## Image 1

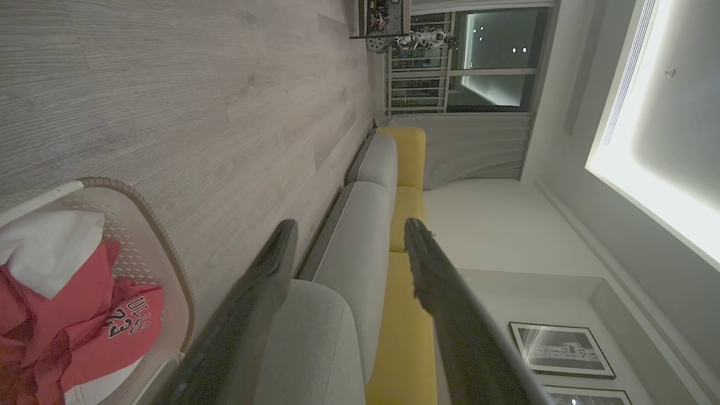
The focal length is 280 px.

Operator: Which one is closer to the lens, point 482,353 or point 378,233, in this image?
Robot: Point 482,353.
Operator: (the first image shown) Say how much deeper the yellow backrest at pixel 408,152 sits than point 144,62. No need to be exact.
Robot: Around 2.6m.
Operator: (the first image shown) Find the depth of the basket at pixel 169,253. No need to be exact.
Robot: Around 0.4m.
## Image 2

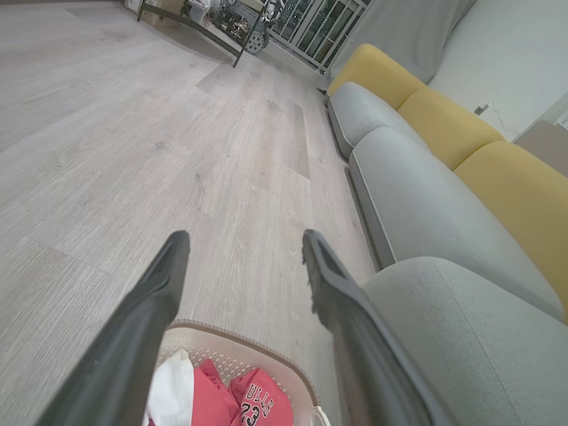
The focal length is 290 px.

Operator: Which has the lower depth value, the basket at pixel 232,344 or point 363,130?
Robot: The basket at pixel 232,344.
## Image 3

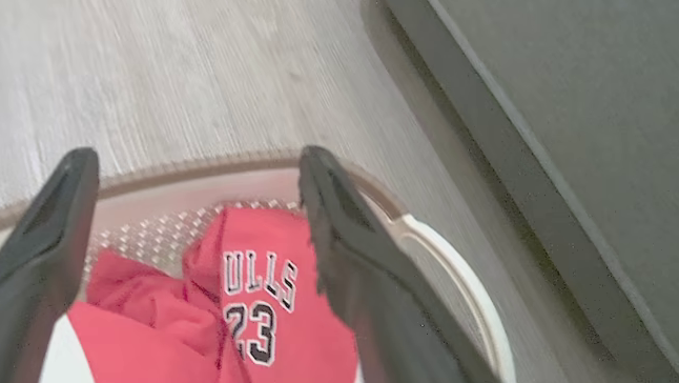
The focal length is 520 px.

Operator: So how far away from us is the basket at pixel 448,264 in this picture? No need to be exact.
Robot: Around 0.3m.
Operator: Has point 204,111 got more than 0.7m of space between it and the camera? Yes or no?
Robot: No.
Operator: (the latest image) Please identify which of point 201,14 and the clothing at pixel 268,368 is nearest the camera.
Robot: The clothing at pixel 268,368.
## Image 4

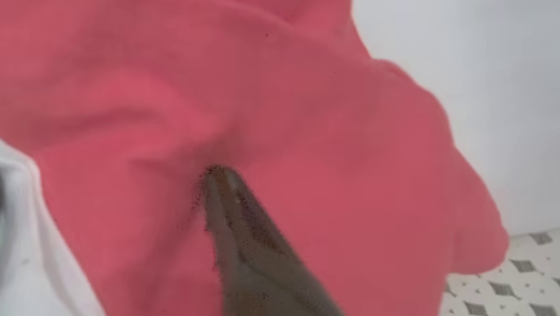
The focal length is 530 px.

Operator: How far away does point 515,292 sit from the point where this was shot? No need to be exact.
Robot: Around 0.2m.
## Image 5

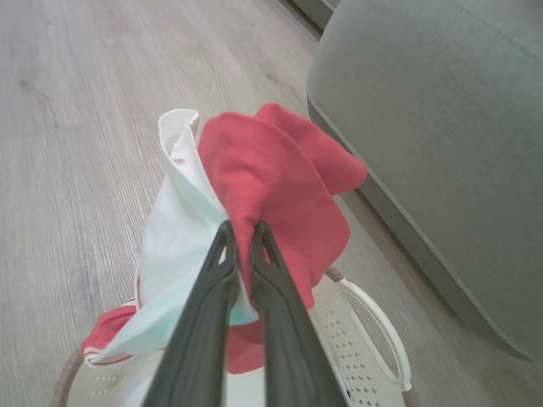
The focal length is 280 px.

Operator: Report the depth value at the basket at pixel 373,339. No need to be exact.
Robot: Around 0.3m.
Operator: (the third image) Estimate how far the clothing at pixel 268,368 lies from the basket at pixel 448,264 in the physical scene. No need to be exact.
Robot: Around 0.1m.
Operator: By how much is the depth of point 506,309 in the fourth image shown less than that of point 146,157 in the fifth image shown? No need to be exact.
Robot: 0.3m.
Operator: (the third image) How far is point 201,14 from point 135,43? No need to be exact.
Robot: Around 0.1m.
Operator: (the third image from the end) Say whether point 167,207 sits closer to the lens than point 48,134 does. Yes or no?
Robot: Yes.
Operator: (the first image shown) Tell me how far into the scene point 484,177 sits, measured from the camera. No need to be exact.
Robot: Around 4.0m.
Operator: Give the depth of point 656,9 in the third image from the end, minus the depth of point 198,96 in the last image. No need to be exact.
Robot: -0.3m.
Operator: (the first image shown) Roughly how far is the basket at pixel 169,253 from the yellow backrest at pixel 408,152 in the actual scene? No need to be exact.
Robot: Around 2.9m.
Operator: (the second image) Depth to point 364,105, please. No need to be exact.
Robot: Around 2.1m.
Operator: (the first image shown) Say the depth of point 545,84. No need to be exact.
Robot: Around 3.4m.
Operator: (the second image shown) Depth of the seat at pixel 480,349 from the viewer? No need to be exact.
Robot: Around 0.5m.
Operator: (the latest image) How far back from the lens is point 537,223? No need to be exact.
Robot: Around 0.3m.
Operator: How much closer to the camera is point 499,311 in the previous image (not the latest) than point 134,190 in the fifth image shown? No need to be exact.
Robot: 0.3m.
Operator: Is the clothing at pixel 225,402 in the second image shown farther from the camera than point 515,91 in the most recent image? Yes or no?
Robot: Yes.
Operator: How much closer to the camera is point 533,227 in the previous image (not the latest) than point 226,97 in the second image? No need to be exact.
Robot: 1.4m.
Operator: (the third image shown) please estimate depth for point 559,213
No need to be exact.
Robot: Around 0.5m.
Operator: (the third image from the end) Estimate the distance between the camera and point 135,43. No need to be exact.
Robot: Around 0.5m.
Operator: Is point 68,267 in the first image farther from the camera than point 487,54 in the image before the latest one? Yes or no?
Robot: Yes.
